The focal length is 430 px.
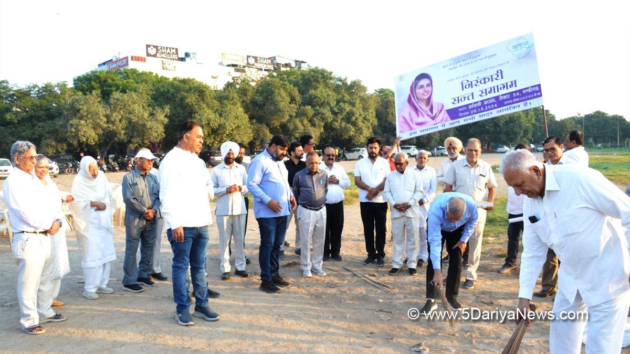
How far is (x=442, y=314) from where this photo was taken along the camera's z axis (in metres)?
4.62

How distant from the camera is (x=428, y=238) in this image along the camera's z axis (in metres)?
4.58

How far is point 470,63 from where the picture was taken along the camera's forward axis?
22.3 ft

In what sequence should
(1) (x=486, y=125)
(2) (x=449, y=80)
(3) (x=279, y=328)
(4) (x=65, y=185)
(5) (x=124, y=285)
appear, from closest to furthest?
(3) (x=279, y=328) < (5) (x=124, y=285) < (2) (x=449, y=80) < (4) (x=65, y=185) < (1) (x=486, y=125)

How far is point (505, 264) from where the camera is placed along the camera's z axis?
6.28m

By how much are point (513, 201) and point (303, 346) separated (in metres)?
3.92

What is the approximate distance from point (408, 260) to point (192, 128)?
3.60 metres

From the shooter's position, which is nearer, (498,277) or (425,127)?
(498,277)

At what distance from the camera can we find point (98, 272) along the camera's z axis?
17.1ft

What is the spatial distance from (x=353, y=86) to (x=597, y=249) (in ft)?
139

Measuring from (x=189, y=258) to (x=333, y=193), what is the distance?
10.1 ft

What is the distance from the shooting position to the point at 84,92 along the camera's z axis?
3959 centimetres

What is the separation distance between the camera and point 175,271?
4.25 m

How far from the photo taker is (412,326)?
4.38 metres

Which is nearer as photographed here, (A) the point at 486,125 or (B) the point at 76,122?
(B) the point at 76,122

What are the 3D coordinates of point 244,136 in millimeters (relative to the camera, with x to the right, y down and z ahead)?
(-5473, -3157, 33781)

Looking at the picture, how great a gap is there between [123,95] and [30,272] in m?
27.7

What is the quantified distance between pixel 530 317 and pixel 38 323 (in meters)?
4.32

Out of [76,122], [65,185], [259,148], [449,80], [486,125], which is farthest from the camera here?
[486,125]

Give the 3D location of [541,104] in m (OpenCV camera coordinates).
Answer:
(3.33, -1.07, 6.35)

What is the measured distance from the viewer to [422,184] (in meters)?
6.51

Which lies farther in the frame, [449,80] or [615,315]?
[449,80]

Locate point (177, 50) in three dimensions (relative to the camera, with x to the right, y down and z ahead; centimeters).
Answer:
(-2186, -2007, 6862)
